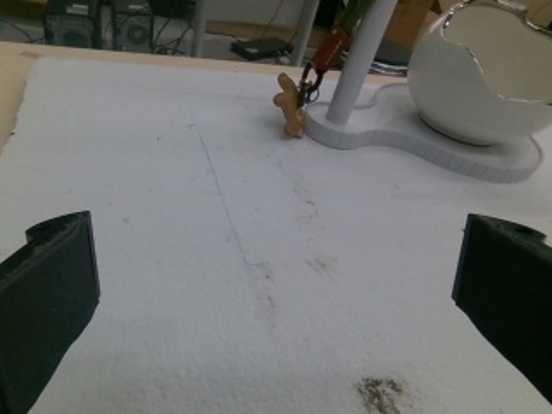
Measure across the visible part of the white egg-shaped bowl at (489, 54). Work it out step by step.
Real size ≈ 13.6 cm
Edges: (431, 126), (544, 29)
Size in the image = √((544 − 431)² + (126 − 29)²) = 149 px
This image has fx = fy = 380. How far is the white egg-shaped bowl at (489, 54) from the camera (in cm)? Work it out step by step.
Depth = focal length × real size / size in the image = 380 × 13.6 / 149 = 34.7 cm
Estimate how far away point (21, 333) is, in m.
0.057
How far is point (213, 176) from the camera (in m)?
0.261
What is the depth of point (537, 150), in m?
0.370
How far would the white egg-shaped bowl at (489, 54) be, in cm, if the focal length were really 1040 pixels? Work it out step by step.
Depth = focal length × real size / size in the image = 1040 × 13.6 / 149 = 94.9 cm
